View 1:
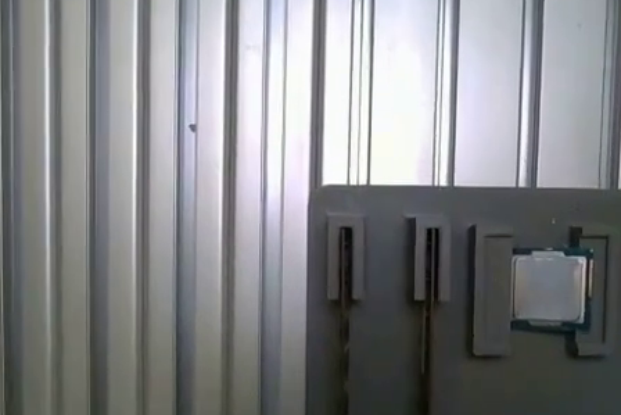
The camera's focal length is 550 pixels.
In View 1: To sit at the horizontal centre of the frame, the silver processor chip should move left.
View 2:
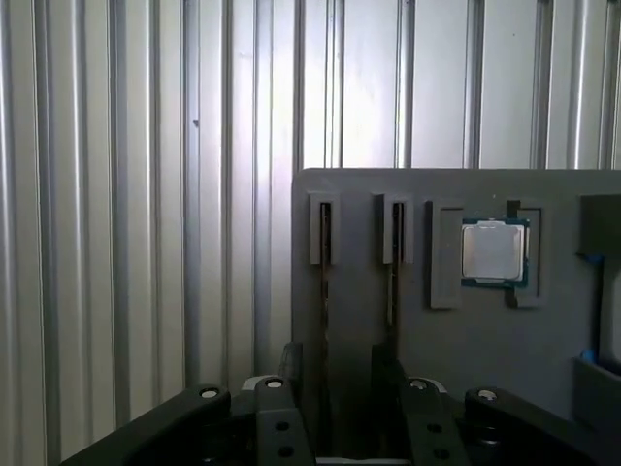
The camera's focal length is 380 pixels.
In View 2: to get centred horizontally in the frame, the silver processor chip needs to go left.
